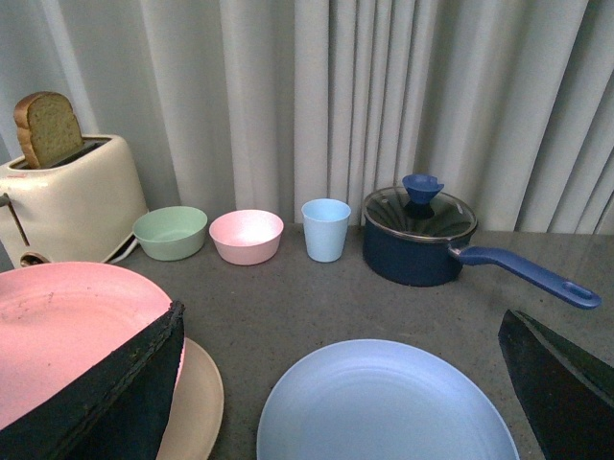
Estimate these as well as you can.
Input: If your eyes travel up the frame, which of the toaster or the long handle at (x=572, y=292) is the final one they meet?
Output: the toaster
Input: Camera's view: is rightward or leftward the way to push the long handle so it ends up touching the toaster?
Output: leftward
Input: Suppose a light puff of air blows the long handle slightly toward the camera's right. Do the long handle and the toaster end up closer together or further apart?
Output: further apart
